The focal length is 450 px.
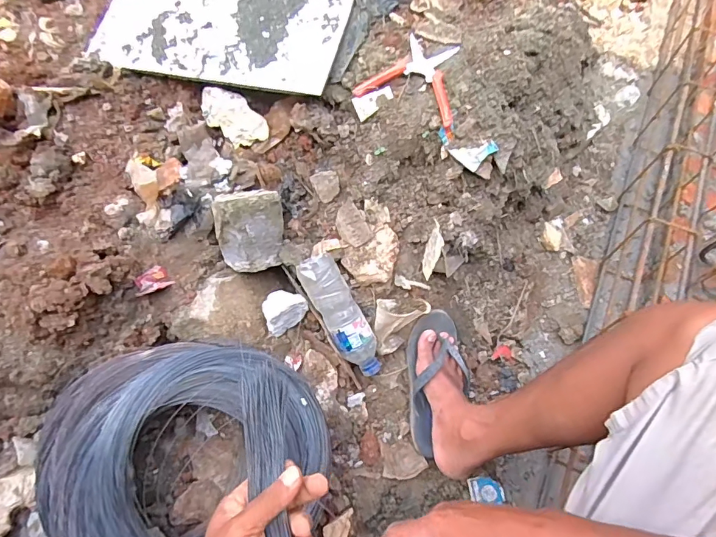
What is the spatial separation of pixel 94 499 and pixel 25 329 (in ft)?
0.87

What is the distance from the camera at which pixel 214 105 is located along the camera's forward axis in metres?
0.78

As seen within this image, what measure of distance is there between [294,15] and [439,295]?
0.55m

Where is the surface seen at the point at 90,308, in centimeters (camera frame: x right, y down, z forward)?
(-40.4, 6.0, 68.5)

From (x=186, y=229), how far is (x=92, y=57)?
1.251 ft

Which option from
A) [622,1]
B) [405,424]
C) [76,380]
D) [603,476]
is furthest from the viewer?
[622,1]

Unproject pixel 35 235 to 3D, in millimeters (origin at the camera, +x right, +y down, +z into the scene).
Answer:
(-522, -53, 733)

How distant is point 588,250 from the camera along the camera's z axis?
95.7cm

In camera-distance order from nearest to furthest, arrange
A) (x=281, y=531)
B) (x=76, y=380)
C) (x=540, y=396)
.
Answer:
(x=281, y=531)
(x=540, y=396)
(x=76, y=380)

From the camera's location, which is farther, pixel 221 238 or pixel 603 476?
pixel 221 238

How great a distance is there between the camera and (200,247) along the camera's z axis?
0.77m

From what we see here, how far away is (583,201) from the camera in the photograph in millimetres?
988

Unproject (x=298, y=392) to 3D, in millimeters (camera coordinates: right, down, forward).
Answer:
(-87, 181, 660)

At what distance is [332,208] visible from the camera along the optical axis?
789 mm

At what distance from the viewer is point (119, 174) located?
30.83 inches

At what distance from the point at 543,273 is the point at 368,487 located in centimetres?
54.5

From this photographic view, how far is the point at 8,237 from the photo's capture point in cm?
72.8

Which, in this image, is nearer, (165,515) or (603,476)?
(603,476)

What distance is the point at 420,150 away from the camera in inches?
28.62

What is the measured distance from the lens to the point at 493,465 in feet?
2.66

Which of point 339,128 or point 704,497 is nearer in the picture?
point 704,497

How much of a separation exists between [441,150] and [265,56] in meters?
0.34

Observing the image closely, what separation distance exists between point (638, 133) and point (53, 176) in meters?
1.23
